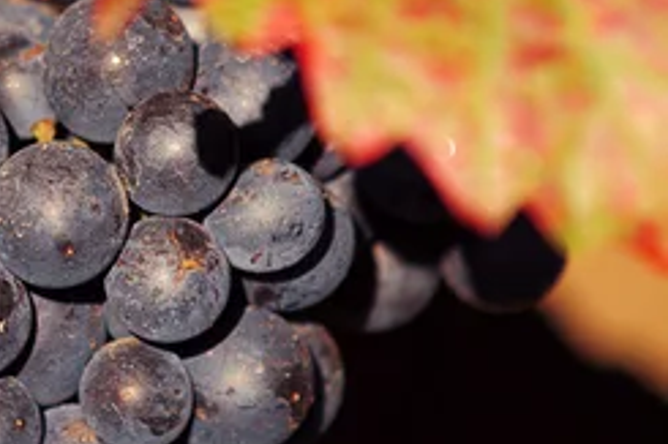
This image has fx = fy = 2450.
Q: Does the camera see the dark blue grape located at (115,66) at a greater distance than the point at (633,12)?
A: yes
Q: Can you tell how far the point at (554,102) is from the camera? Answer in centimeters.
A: Roughly 19.3cm.
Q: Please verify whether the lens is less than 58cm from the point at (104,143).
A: yes
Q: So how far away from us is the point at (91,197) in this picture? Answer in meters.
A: Maybe 0.239m.
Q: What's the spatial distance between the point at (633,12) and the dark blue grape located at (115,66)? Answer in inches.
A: Just about 2.5in.
